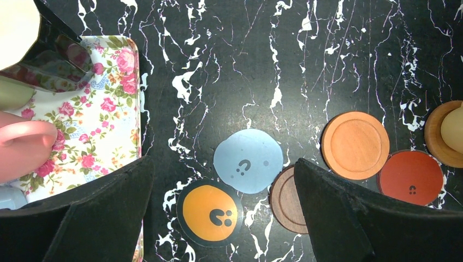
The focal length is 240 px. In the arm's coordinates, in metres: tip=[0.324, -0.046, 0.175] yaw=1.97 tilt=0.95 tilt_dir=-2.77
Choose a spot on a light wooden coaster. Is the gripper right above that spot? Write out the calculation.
Light wooden coaster: pixel (447, 155)
Where the gripper would land: (220, 155)
Gap right in the picture ≈ 0.300 m
Gap up in the picture ≈ -0.002 m
Picture right, in the arm's axes = (cos(yaw), sin(yaw)) = (cos(1.97), sin(1.97)) = (-0.389, 0.921)
Picture up, in the arm's axes = (-sin(yaw), cos(yaw)) = (-0.921, -0.389)
Move = gap right × picture right + gap up × picture up = 0.300 × (-0.389, 0.921) + (-0.002) × (-0.921, -0.389) = (-0.115, 0.277) m
New position = tip + move = (0.324, -0.046) + (-0.115, 0.277) = (0.209, 0.231) m
Length of the move = √((-0.115)² + 0.277²) = 0.300 m
Lined up (within 0.02 m)? 0.300 ≥ 0.02, so no
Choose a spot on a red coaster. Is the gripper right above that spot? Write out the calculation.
Red coaster: pixel (410, 177)
Where the gripper would land: (220, 155)
Gap right in the picture ≈ 0.253 m
Gap up in the picture ≈ -0.031 m
Picture right, in the arm's axes = (cos(yaw), sin(yaw)) = (cos(1.97), sin(1.97)) = (-0.389, 0.921)
Picture up, in the arm's axes = (-sin(yaw), cos(yaw)) = (-0.921, -0.389)
Move = gap right × picture right + gap up × picture up = 0.253 × (-0.389, 0.921) + (-0.031) × (-0.921, -0.389) = (-0.070, 0.245) m
New position = tip + move = (0.324, -0.046) + (-0.070, 0.245) = (0.254, 0.199) m
Length of the move = √((-0.070)² + 0.245²) = 0.255 m
Lined up (within 0.02 m)? 0.255 ≥ 0.02, so no
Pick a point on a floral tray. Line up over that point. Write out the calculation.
Floral tray: pixel (92, 113)
Where the gripper would land: (220, 155)
Gap right in the picture ≈ -0.167 m
Gap up in the picture ≈ 0.055 m
Picture right, in the arm's axes = (cos(yaw), sin(yaw)) = (cos(1.97), sin(1.97)) = (-0.389, 0.921)
Picture up, in the arm's axes = (-sin(yaw), cos(yaw)) = (-0.921, -0.389)
Move = gap right × picture right + gap up × picture up = -0.167 × (-0.389, 0.921) + 0.055 × (-0.921, -0.389) = (0.014, -0.175) m
New position = tip + move = (0.324, -0.046) + (0.014, -0.175) = (0.338, -0.221) m
Length of the move = √(0.014² + (-0.175)²) = 0.176 m
Lined up to begin with (within 0.02 m)? 0.176 ≥ 0.02, so no
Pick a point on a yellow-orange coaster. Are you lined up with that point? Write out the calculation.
Yellow-orange coaster: pixel (209, 207)
Where the gripper would land: (220, 155)
Gap right in the picture ≈ -0.014 m
Gap up in the picture ≈ -0.067 m
Picture right, in the arm's axes = (cos(yaw), sin(yaw)) = (cos(1.97), sin(1.97)) = (-0.389, 0.921)
Picture up, in the arm's axes = (-sin(yaw), cos(yaw)) = (-0.921, -0.389)
Move = gap right × picture right + gap up × picture up = -0.014 × (-0.389, 0.921) + (-0.067) × (-0.921, -0.389) = (0.067, 0.013) m
New position = tip + move = (0.324, -0.046) + (0.067, 0.013) = (0.391, -0.033) m
Length of the move = √(0.067² + 0.013²) = 0.068 m
Lined up (within 0.02 m)? 0.068 ≥ 0.02, so no
